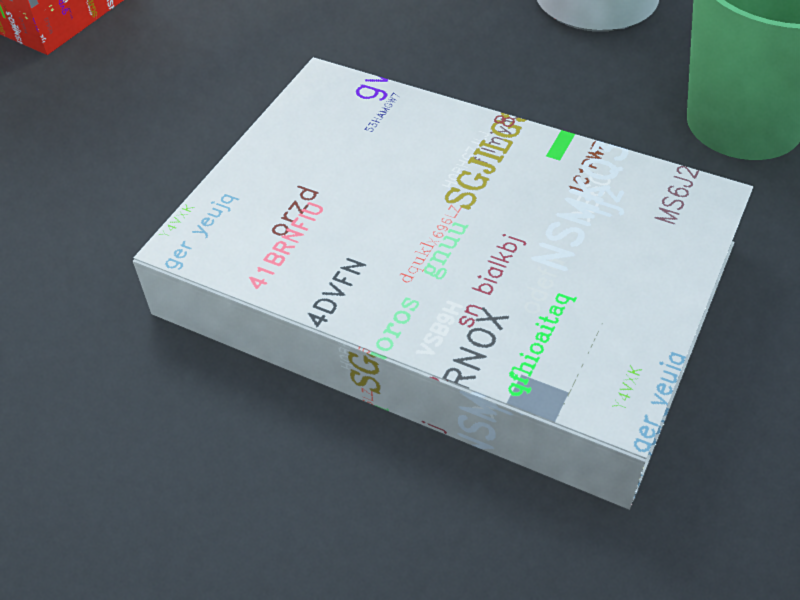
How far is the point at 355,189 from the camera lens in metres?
0.41

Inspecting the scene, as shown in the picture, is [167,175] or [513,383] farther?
[167,175]

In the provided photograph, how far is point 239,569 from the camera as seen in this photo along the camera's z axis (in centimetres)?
34.4

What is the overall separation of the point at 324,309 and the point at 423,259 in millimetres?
45

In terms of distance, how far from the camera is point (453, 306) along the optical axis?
1.221 feet

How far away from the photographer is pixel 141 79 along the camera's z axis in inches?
20.56

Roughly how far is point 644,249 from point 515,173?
0.214 ft

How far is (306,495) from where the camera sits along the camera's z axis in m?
0.36

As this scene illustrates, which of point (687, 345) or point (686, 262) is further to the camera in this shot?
point (686, 262)

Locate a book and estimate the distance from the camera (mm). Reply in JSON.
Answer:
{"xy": [455, 269], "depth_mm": 384}

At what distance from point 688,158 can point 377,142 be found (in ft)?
0.50

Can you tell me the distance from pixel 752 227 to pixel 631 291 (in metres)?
0.10

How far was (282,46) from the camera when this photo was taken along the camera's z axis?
537mm

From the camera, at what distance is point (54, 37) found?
1.759 feet

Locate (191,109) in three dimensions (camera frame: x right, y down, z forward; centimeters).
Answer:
(-10.7, -9.8, 50.5)

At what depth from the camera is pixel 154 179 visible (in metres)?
0.47

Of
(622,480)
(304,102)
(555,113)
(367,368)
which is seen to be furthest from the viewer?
(555,113)

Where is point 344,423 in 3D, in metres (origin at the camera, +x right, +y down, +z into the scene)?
(-0.021, 0.048, 0.381)
